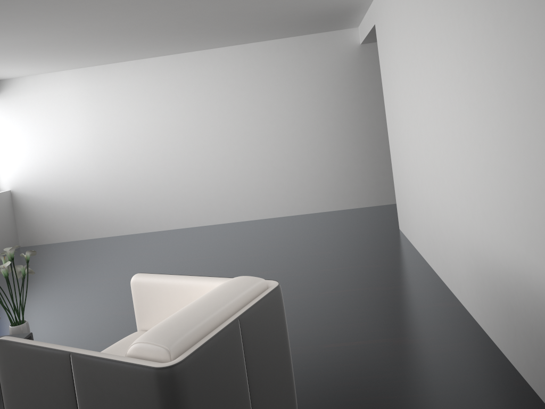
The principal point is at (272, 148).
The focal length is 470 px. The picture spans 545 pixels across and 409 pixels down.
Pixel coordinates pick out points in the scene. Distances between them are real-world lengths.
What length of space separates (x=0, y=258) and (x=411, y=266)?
3.08 meters

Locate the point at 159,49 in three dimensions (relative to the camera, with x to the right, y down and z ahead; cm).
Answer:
(-149, -130, 618)

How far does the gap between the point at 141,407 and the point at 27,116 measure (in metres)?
6.45

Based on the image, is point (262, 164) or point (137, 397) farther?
point (262, 164)

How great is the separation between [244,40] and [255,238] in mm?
2644

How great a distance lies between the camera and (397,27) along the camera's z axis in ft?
13.0

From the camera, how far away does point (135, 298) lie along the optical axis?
7.93 ft

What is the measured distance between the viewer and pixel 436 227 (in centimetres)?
351

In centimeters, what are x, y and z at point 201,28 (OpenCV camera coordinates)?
(-80, -134, 525)

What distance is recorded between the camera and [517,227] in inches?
81.1

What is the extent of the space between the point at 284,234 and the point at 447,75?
3346 mm

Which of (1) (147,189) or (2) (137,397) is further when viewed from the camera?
(1) (147,189)

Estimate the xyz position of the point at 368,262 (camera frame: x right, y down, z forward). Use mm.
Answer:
(857, 1021, 4180)

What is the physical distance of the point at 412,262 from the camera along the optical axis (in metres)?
4.03

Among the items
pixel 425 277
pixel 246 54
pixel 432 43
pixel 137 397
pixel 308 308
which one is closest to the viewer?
pixel 137 397

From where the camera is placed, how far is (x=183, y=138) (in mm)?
6746

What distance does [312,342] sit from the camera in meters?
2.83

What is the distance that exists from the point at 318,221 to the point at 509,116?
4.25m

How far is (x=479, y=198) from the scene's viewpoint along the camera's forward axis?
250cm

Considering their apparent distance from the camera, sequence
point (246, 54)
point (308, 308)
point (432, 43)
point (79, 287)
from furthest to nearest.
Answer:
point (246, 54) > point (79, 287) > point (308, 308) > point (432, 43)

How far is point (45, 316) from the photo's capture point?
3911 millimetres

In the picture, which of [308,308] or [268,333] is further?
[308,308]

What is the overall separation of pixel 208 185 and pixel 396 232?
2848mm
